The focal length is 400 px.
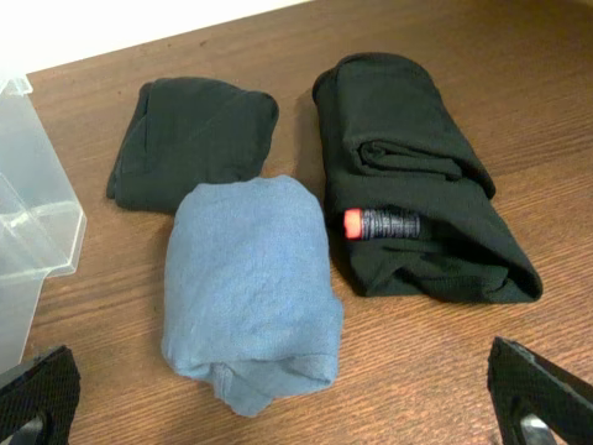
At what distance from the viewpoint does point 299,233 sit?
210 millimetres

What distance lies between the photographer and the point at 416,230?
246 millimetres

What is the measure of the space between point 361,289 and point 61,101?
41.3 cm

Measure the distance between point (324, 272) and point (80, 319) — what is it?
168mm

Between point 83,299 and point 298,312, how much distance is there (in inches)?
6.57

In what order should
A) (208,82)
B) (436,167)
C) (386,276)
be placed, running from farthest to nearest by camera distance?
(208,82)
(436,167)
(386,276)

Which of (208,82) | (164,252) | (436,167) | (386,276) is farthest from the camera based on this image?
(208,82)

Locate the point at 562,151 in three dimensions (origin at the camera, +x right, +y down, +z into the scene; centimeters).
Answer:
(21.5, -5.8, 33.9)

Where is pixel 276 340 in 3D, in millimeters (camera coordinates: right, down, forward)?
(-9, 53, 180)

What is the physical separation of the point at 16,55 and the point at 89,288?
16.25 inches

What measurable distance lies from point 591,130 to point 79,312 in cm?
42.9

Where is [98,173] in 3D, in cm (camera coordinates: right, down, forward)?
(-18.2, -4.5, 35.5)

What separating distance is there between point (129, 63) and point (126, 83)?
0.054 m

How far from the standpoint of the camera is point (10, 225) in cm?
22.0

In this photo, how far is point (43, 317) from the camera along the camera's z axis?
256 millimetres

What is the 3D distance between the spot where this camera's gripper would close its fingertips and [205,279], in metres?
0.111

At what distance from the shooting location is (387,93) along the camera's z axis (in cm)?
30.9

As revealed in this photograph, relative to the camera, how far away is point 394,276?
0.255m

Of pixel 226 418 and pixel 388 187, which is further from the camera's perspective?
pixel 388 187

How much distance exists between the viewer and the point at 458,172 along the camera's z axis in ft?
0.884

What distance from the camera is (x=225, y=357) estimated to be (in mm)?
183

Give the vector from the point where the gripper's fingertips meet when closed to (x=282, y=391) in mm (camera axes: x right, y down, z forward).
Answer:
(0, 48, 102)

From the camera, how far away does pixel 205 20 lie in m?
0.560

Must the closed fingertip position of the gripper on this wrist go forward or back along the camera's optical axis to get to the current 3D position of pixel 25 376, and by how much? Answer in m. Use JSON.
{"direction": "back", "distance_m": 0.021}

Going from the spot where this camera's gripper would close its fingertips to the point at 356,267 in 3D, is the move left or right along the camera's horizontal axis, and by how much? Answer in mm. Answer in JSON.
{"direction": "right", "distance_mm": 43}

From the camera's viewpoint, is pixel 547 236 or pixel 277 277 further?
pixel 547 236

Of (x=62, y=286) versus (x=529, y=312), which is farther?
(x=62, y=286)
